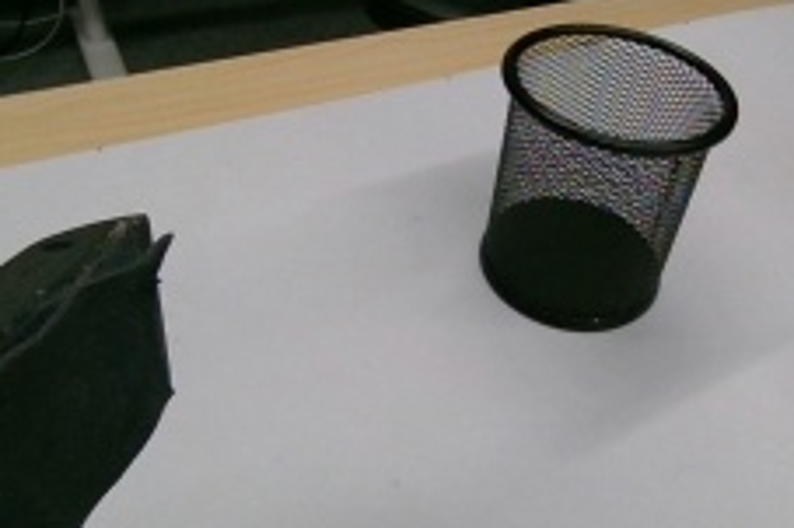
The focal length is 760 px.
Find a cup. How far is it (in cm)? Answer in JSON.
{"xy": [620, 117], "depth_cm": 33.7}
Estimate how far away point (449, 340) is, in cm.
31.1
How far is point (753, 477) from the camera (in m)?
0.280
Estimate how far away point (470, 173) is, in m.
0.395
